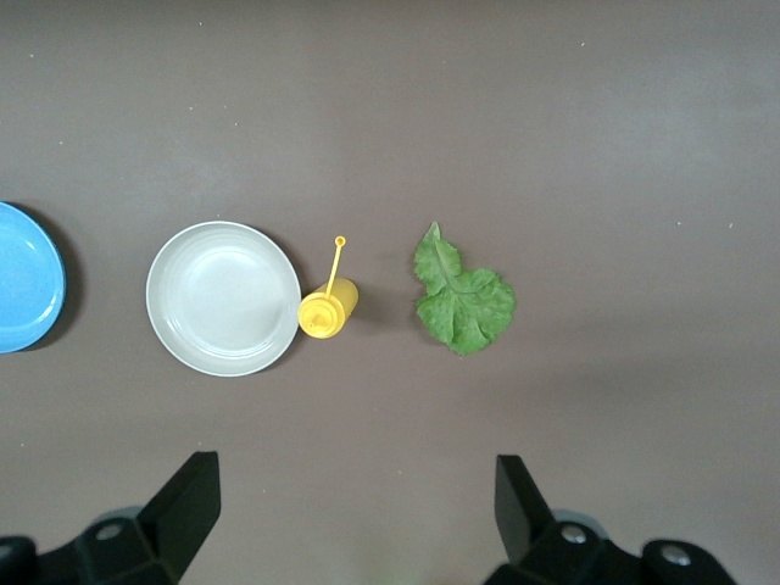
What's the sideways correction so the jaws line up with the yellow squeeze bottle? Give it in cm. I'd say 5.2 cm to the left.
Quick one: in the hand's frame, is the yellow squeeze bottle up or down from the tool line, and how far? Give it in cm. Offset is 1.0 cm up.
How far into the scene is the yellow squeeze bottle, counting from the camera? Give it in cm. Maybe 45.9 cm.
